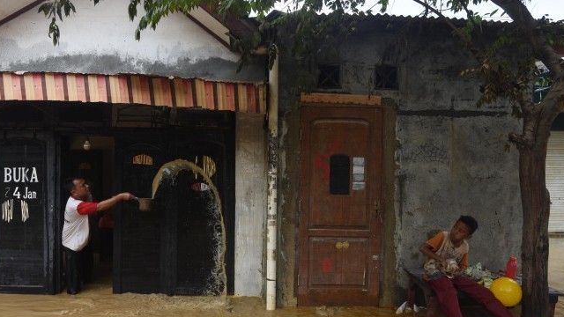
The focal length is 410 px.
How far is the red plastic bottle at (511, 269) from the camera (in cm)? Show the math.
Edge pixels: (514, 256), (509, 278)
True span ≈ 28.1 cm
Span in pixels = sqrt((514 - 509)^2 + (278 - 256)^2) = 23 px
Depth = focal length * true span / span in pixels = 410 * 28.1 / 23 = 500.9 cm
